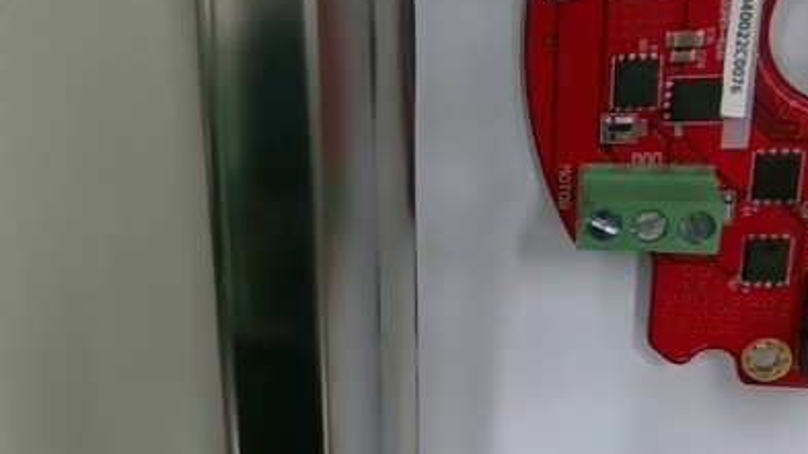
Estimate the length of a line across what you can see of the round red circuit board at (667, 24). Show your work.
True span ≈ 2.8 cm
Endpoints: (523, 24), (769, 24)
Span in the image = 769 - 523 = 246 px
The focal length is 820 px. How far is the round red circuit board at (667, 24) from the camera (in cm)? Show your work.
Depth = focal length × true span / span in the image = 820 × 2.8 / 246 = 9.3 cm
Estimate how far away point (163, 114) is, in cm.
11.0
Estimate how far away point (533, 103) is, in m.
0.10
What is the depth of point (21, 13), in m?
0.11
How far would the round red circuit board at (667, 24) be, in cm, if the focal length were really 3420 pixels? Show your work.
Depth = focal length × true span / span in the image = 3420 × 2.8 / 246 = 38.9 cm
